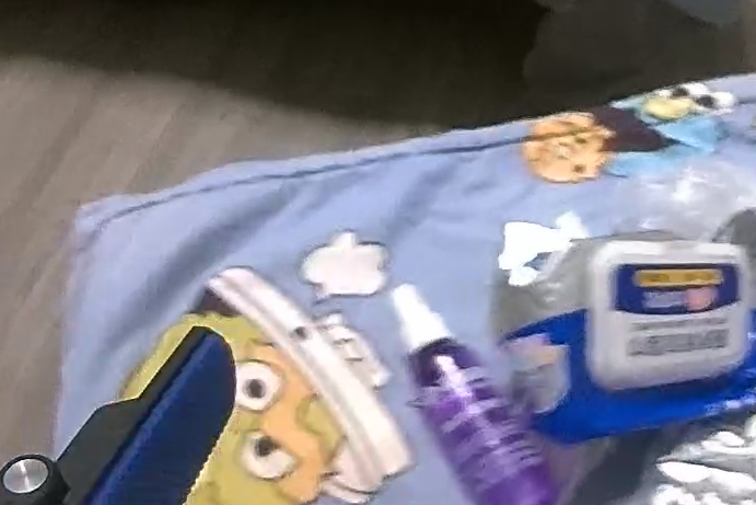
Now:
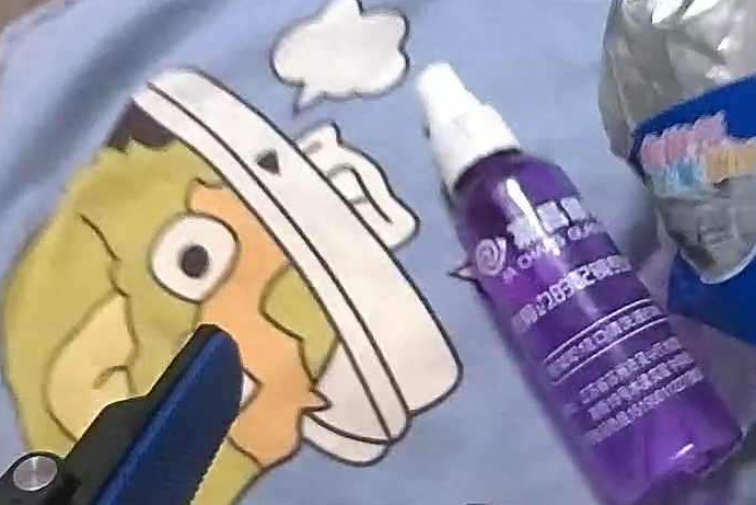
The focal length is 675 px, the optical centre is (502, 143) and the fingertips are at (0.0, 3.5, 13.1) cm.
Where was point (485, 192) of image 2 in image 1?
[428, 361]
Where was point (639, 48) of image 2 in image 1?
[509, 294]
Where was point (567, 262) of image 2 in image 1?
[471, 400]
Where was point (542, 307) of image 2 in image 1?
[456, 422]
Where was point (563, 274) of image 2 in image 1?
[468, 406]
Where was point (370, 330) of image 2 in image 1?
[362, 432]
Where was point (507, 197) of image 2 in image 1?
[440, 365]
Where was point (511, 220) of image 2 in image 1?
[441, 377]
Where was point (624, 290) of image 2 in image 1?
[500, 415]
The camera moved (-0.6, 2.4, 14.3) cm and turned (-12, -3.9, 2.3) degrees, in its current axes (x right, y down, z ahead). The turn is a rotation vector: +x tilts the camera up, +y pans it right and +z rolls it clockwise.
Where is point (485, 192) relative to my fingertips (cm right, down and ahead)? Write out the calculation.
Match in image 1: (428, 361)
Lens distortion: too large to triangulate
Depth ≈ 16.3 cm
Right of the camera = (x − centre x) × depth / focal length = (485 − 502) × 16.3 / 675 = -0.4 cm
Down from the camera = (y − centre y) × depth / focal length = (192 − 143) × 16.3 / 675 = 1.2 cm
From the fingertips = (right, down, depth) − fingertips = (-0.4, 1.2, 16.3) − (0.0, 3.5, 13.1) = (-0.4, -2.3, 3.2) cm
Would closing now pinch that exact spot? no
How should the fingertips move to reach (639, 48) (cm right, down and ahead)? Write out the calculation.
Match in image 1: (509, 294)
Lens distortion: too large to triangulate
Depth ≈ 13.6 cm
Right of the camera = (x − centre x) × depth / focal length = (639 − 502) × 13.6 / 675 = 2.8 cm
Down from the camera = (y − centre y) × depth / focal length = (48 − 143) × 13.6 / 675 = -1.9 cm
From the fingertips = (right, down, depth) − fingertips = (2.8, -1.9, 13.6) − (0.0, 3.5, 13.1) = (2.8, -5.4, 0.5) cm
Would closing now pinch that exact spot? no
